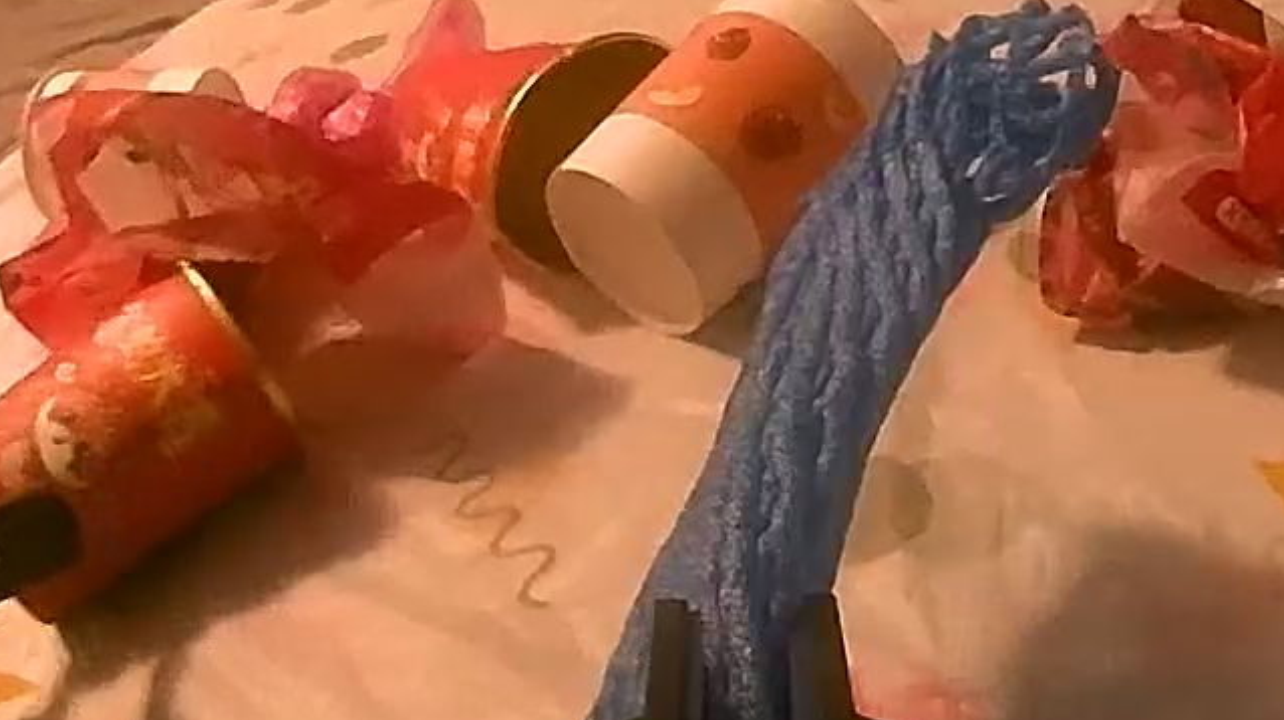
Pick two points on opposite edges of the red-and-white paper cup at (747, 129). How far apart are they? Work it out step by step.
Real size ≈ 9.7 cm
Opposite edges: (596, 284), (862, 13)
Apparent size = √((862 − 596)² + (284 − 13)²) = 380 px
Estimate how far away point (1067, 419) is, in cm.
25.8
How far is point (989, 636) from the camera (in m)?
0.217
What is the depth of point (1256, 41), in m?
0.246
